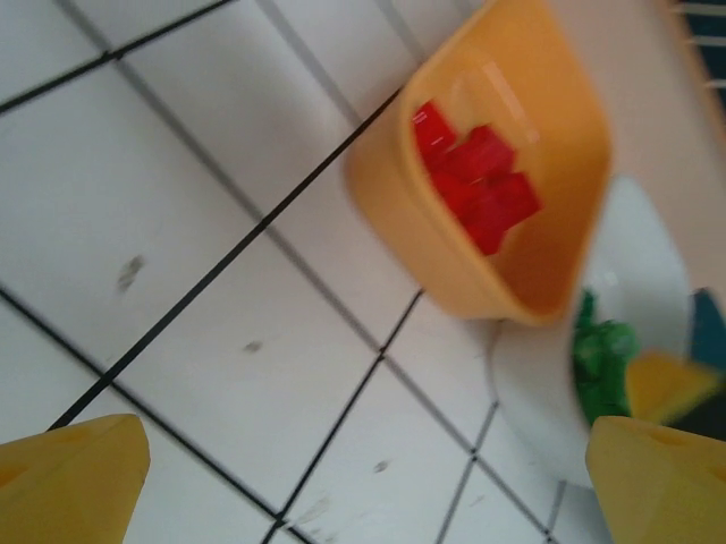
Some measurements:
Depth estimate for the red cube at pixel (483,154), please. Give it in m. About 0.33 m
